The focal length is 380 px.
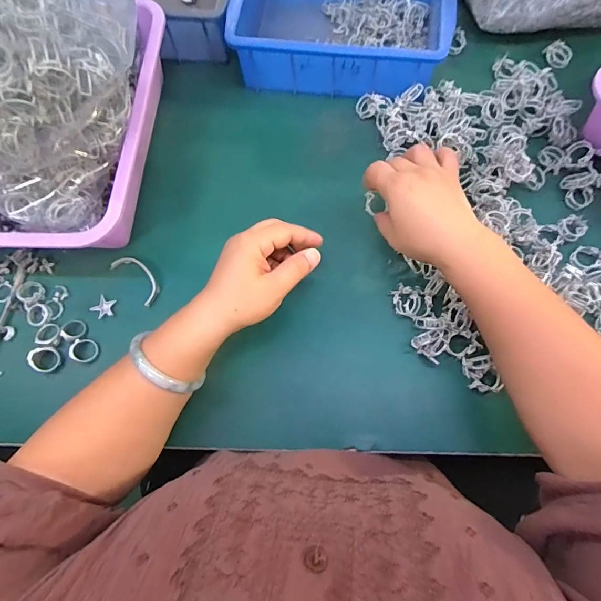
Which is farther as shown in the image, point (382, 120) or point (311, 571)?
point (382, 120)

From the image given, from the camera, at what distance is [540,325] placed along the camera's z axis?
10.43 inches

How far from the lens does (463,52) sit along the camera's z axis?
1.526 feet

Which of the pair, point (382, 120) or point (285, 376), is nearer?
point (285, 376)

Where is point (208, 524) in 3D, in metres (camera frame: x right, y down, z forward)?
(-0.054, 0.132, 0.226)

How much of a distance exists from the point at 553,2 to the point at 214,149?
41.8 centimetres

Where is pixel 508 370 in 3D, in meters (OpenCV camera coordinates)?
(0.160, 0.054, 0.285)

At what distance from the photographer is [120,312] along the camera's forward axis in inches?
15.59

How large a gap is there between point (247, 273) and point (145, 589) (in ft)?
0.654

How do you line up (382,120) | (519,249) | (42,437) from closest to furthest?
1. (42,437)
2. (519,249)
3. (382,120)

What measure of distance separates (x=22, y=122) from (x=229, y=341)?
24.4 centimetres

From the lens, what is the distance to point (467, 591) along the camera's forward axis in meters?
0.196

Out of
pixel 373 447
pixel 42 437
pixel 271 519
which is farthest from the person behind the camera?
pixel 373 447

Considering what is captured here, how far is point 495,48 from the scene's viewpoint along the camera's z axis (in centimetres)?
46.3

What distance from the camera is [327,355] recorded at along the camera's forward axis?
1.227 ft

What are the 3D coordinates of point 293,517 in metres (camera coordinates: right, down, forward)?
(-0.004, 0.134, 0.234)

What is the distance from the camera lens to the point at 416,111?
413 millimetres

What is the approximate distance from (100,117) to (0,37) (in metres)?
0.085

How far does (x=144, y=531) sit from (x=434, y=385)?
0.264 m

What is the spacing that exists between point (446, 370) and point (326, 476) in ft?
0.537

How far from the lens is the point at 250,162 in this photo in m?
0.451

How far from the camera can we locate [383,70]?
1.356ft

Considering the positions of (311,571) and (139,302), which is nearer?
(311,571)
